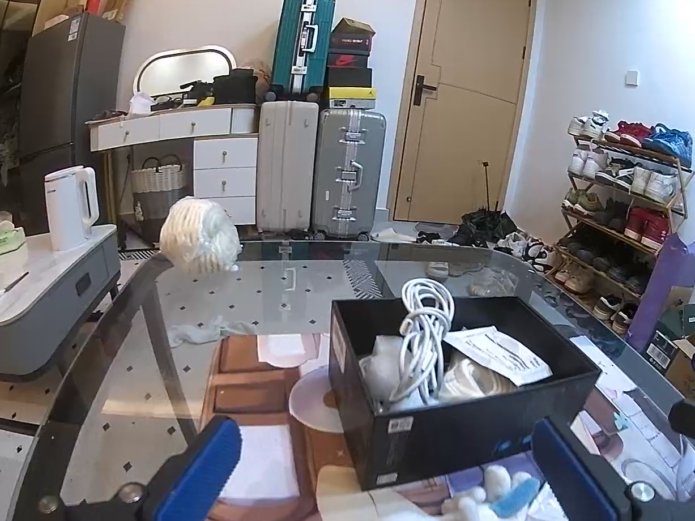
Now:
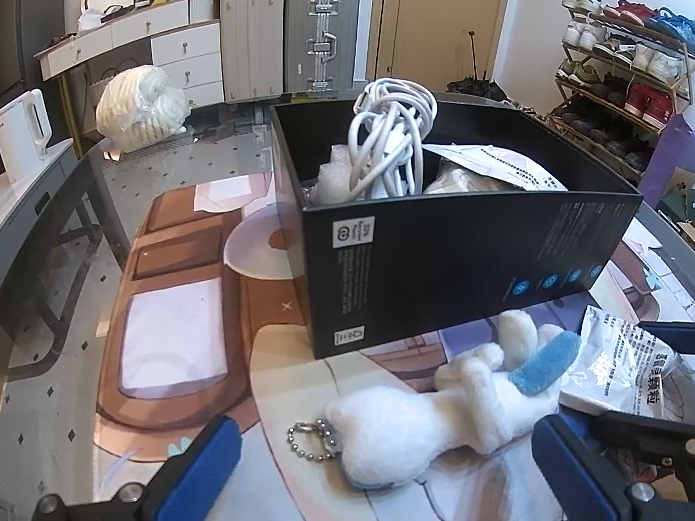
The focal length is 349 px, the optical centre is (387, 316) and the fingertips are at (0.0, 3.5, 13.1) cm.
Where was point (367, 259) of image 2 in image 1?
[406, 438]
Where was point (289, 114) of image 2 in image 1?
[348, 308]
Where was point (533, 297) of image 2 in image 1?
[514, 449]
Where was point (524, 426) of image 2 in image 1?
out of view
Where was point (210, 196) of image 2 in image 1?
[271, 350]
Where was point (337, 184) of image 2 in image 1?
[384, 376]
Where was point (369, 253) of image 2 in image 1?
[407, 435]
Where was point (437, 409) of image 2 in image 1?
out of view
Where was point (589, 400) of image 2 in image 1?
out of view
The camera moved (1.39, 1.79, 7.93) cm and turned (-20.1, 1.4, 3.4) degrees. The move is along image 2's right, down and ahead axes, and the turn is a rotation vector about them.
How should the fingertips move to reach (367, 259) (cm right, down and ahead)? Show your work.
In image 1: (406, 438)
Lens distortion: too large to triangulate
Estimated depth ≈ 11.3 cm
Right of the camera = (x − centre x) × depth ÷ focal length = (367 − 387) × 11.3 ÷ 349 = -0.6 cm
Down from the camera = (y − centre y) × depth ÷ focal length = (259 − 316) × 11.3 ÷ 349 = -1.8 cm
From the fingertips = (right, down, depth) − fingertips = (-0.6, -1.8, 11.3) − (0.0, 3.5, 13.1) = (-0.6, -5.3, -1.8) cm
Between the fingers? no
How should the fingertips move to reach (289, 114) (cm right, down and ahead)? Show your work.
In image 1: (348, 308)
Lens distortion: too large to triangulate
Estimated depth ≈ 16.3 cm
Right of the camera ≈ -5.4 cm
Down from the camera ≈ -11.1 cm
From the fingertips = (right, down, depth) − fingertips = (-5.4, -11.1, 16.3) − (0.0, 3.5, 13.1) = (-5.4, -14.6, 3.2) cm
Between the fingers? no
